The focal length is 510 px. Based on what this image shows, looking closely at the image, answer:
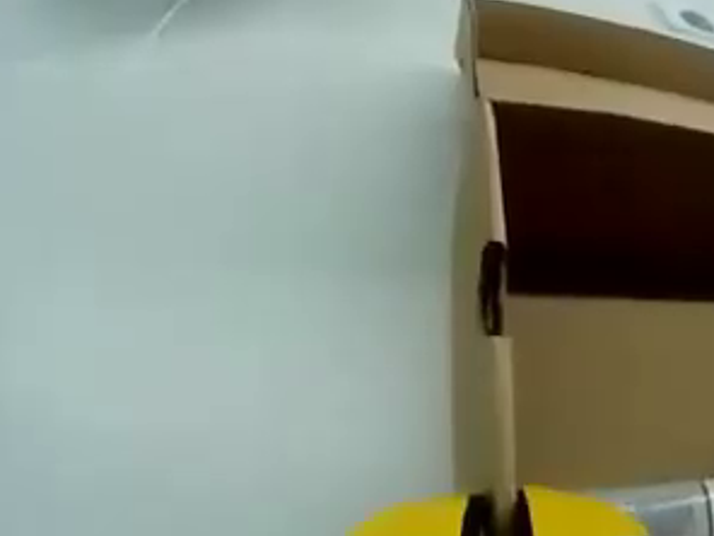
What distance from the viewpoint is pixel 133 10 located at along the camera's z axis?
1.313ft

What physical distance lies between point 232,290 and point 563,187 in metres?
0.152

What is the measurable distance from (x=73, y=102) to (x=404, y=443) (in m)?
0.332

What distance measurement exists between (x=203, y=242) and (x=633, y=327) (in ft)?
0.693

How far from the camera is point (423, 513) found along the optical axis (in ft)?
0.322

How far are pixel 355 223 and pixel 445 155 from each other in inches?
2.64

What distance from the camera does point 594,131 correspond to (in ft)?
0.533

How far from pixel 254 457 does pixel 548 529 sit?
5.35 inches

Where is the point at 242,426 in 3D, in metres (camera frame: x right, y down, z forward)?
(-0.049, 0.063, 0.199)

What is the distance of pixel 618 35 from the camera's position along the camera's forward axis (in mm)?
272

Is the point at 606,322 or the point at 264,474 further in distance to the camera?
the point at 606,322

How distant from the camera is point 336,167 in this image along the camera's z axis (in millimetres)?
273

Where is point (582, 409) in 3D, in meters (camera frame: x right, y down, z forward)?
(0.090, 0.059, 0.188)

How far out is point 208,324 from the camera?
0.738 ft

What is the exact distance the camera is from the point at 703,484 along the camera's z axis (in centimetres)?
14.3

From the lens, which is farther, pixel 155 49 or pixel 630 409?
pixel 155 49

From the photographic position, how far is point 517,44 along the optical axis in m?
0.288

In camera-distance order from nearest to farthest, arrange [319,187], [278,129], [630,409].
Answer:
[630,409]
[319,187]
[278,129]

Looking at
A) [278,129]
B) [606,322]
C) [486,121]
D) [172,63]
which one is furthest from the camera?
[172,63]

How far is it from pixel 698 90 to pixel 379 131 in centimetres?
22.5

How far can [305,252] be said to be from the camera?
24.4 centimetres

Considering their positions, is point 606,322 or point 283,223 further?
point 283,223

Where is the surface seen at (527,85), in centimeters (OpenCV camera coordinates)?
(8.8, -10.0, 25.2)
